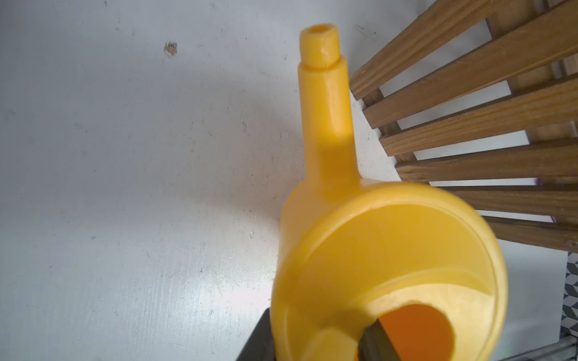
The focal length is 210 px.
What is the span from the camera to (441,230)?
7.5cm

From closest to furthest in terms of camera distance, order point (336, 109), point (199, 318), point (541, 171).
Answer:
point (336, 109), point (541, 171), point (199, 318)

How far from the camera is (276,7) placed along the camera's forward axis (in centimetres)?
22.5

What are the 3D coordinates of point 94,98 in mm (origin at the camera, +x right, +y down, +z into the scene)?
(-149, -58, 177)

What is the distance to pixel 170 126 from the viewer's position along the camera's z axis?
0.191 metres

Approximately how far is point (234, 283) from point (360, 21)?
0.307 meters

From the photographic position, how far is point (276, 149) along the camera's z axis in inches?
8.65

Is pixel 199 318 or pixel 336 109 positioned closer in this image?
pixel 336 109

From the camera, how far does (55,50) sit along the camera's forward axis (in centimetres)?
17.1

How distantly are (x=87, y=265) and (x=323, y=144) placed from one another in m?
0.199

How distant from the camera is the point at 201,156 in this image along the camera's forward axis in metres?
0.198

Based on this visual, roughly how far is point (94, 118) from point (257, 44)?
150 millimetres

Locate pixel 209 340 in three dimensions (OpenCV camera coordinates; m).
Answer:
(-0.074, 0.139, 0.194)

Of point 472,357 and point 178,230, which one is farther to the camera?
point 178,230

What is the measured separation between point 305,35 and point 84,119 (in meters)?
0.177

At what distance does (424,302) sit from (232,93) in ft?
0.676

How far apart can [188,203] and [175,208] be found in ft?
0.035

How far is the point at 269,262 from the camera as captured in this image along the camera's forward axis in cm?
21.4

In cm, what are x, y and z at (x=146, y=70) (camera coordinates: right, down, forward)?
(-11.7, -8.4, 18.8)

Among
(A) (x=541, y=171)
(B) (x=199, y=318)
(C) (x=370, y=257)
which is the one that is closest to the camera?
(C) (x=370, y=257)

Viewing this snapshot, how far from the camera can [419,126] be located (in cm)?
20.5

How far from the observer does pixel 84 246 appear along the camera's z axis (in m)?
0.170

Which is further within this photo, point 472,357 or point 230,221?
point 230,221
